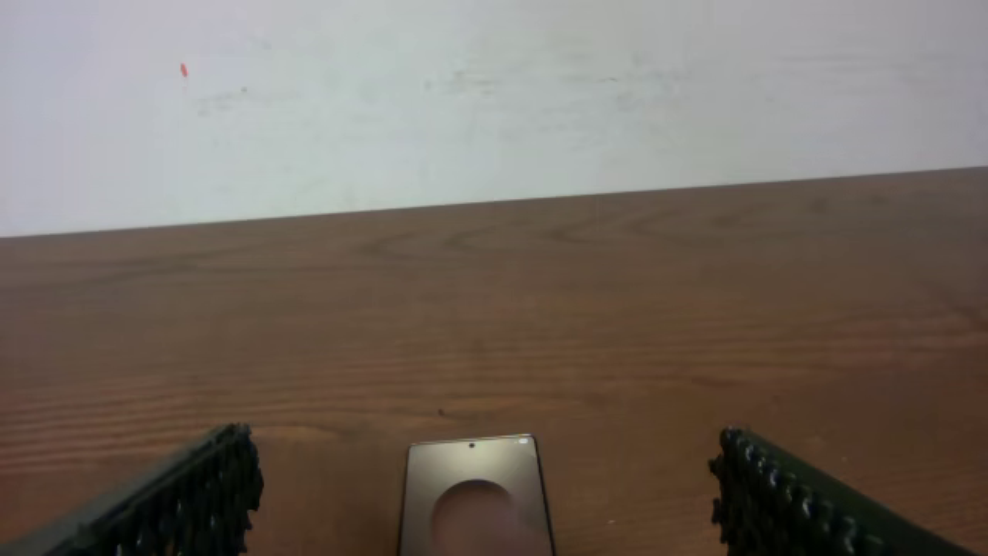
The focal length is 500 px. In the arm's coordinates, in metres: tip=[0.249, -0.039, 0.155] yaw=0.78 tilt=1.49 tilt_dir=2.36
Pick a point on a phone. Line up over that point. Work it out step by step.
Phone: at (474, 508)
Spot straight below the gripper: below the image
Error right in the image ≈ -0.013 m
Error up in the image ≈ 0.102 m
Image right, in the arm's axes = (cos(yaw), sin(yaw)) = (cos(0.78), sin(0.78)) = (0.711, 0.703)
Image up, in the arm's axes = (-sin(yaw), cos(yaw)) = (-0.703, 0.711)
Move = error right × image right + error up × image up = -0.013 × (0.711, 0.703) + 0.102 × (-0.703, 0.711) = (-0.081, 0.063) m
New position = tip + move = (0.249, -0.039) + (-0.081, 0.063) = (0.168, 0.024) m
Distance to move = √((-0.081)² + 0.063²) = 0.103 m
Lined up before moving (within 0.02 m)? 0.103 ≥ 0.02, so no
